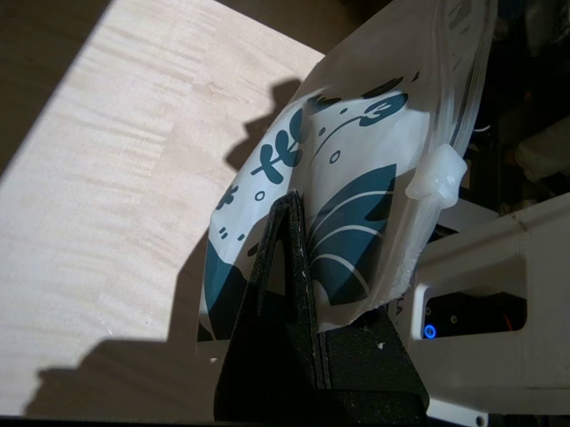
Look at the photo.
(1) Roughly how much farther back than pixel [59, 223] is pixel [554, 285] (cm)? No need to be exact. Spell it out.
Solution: five centimetres
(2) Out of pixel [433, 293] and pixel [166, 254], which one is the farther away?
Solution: pixel [433, 293]
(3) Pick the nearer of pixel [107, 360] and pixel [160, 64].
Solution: pixel [107, 360]
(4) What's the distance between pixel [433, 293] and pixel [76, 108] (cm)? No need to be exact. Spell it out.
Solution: thirty-nine centimetres
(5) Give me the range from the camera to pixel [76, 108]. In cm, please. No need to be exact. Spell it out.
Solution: twenty-five centimetres
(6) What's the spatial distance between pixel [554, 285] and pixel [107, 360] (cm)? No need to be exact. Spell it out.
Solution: thirty centimetres
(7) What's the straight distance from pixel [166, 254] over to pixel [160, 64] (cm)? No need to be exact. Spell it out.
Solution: fourteen centimetres
